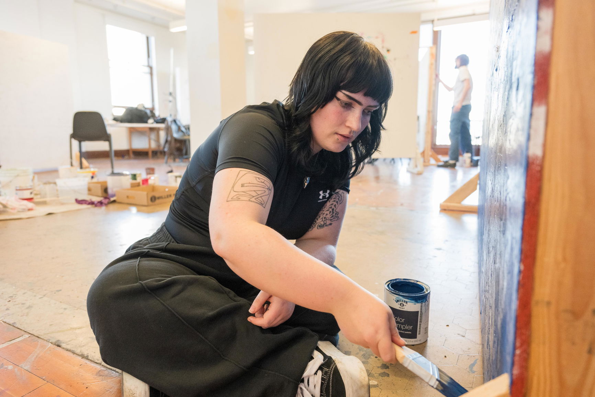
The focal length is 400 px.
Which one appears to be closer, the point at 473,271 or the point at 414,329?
the point at 414,329

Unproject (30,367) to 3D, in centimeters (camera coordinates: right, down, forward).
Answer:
(-62, 39, 92)

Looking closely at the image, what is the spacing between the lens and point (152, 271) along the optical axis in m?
0.81

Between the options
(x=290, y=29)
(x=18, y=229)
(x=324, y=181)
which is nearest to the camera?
(x=324, y=181)

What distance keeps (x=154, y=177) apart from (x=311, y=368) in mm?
2847

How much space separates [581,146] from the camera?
325mm

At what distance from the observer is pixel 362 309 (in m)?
0.56

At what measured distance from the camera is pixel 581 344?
347mm

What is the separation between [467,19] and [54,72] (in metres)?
6.23

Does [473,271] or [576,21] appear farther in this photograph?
[473,271]

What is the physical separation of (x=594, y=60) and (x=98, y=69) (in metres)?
7.66

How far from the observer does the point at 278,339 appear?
754 millimetres

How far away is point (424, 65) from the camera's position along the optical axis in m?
5.61

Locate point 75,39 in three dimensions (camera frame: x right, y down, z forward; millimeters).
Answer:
(-3514, -2510, 6301)

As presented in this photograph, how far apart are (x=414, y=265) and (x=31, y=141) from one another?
16.0 feet

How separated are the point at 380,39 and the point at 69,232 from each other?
3.47 meters

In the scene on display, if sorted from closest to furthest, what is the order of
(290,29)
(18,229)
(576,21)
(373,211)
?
(576,21) → (18,229) → (373,211) → (290,29)

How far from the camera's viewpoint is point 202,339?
743mm

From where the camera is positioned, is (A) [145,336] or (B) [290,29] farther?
(B) [290,29]

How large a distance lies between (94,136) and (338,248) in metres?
3.39

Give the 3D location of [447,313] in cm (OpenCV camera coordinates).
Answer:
(45, 35, 121)

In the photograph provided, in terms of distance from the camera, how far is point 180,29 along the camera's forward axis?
7500 mm

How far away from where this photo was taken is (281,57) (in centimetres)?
408
